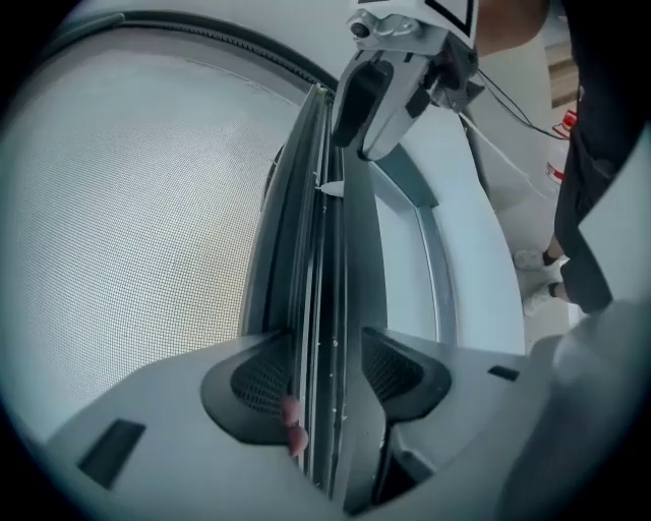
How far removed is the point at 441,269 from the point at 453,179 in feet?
1.468

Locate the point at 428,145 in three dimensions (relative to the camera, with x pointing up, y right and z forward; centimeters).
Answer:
(43.9, 40.0, 44.5)

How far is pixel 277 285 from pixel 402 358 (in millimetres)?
84

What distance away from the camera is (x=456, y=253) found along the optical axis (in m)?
0.587

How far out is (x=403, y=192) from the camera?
70.1 cm

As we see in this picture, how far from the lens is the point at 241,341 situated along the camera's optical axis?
0.061m

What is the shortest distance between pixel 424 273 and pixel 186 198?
821 millimetres

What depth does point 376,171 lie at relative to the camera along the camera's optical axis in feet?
1.990

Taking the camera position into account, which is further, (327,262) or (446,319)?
(446,319)

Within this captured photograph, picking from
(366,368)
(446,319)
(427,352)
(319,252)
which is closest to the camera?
(427,352)

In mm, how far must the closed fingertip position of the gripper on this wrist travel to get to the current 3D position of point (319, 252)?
60

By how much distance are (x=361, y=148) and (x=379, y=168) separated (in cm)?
59.1

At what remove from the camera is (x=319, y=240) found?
4.78 inches

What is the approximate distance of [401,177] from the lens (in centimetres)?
61.3

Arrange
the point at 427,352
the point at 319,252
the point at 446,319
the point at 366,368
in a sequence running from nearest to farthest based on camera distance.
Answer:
the point at 427,352, the point at 366,368, the point at 319,252, the point at 446,319

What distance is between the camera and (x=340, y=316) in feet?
0.373

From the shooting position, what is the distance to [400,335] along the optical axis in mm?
70

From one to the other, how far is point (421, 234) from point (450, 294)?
331 mm

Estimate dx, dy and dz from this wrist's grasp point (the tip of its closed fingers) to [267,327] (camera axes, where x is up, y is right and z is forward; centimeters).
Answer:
(0.9, -4.5, -2.0)

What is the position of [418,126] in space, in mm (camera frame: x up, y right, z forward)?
(461, 327, 388)

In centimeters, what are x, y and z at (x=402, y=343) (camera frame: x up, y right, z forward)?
(-4.0, 3.6, 6.2)

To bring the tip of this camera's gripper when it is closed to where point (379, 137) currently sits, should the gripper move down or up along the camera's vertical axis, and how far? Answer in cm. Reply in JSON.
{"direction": "up", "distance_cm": 14.3}

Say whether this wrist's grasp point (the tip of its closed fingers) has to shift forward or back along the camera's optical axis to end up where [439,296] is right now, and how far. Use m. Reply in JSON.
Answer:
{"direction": "forward", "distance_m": 0.472}

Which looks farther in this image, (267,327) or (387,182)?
(387,182)

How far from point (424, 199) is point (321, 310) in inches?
36.05

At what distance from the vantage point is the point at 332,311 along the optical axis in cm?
11.4
